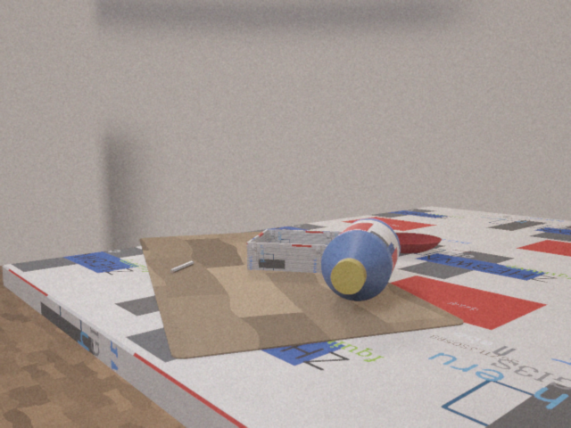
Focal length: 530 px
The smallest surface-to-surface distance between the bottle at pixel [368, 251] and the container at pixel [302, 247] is 0.4 centimeters.
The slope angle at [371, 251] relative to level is 54°.
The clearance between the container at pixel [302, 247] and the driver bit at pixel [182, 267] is 7.1 centimeters.
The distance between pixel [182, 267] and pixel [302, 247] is 14.8 centimeters.
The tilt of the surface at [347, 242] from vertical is 51°.
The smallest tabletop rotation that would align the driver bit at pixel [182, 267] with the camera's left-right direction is 70°.
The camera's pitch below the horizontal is 8°.
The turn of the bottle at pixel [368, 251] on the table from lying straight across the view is 73°.
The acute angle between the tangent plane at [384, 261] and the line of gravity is 14°.
